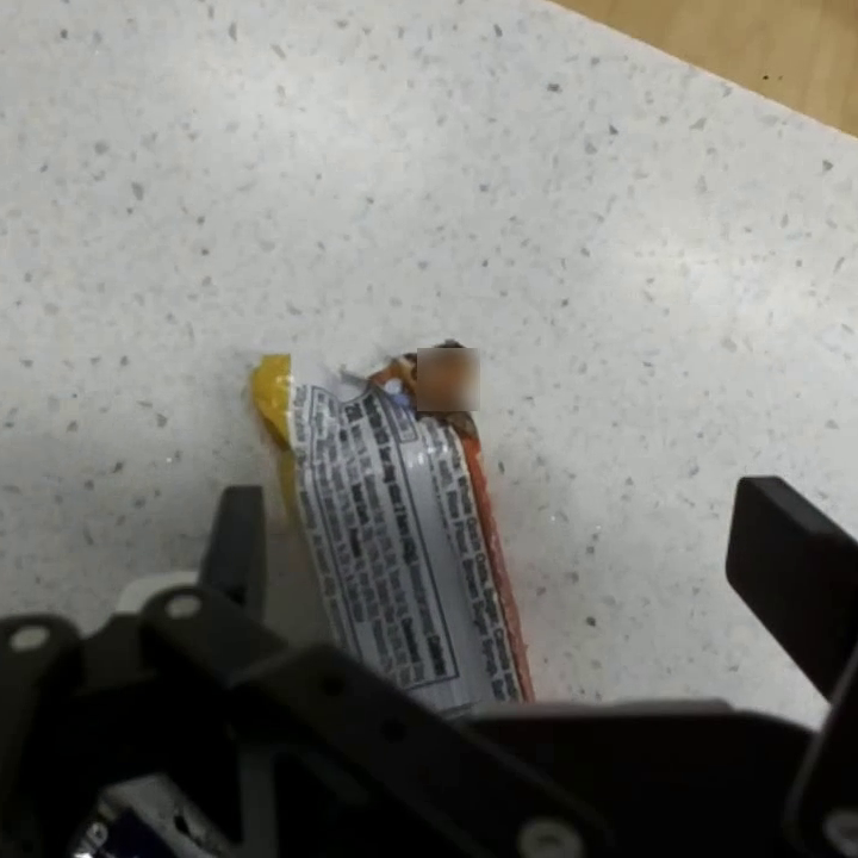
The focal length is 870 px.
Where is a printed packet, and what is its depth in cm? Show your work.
Position in the image: (397, 536)
Opposite edges: (307, 543), (491, 512)
Size in pixels = √((491 − 307)² + (543 − 512)²) = 187 px
Actual size ≈ 3.8 cm
Distance = focal length × actual size ÷ size in pixels = 870 × 3.8 ÷ 187 = 17.7 cm
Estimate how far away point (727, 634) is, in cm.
20.9
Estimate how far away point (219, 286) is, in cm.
19.7
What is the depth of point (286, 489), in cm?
19.9
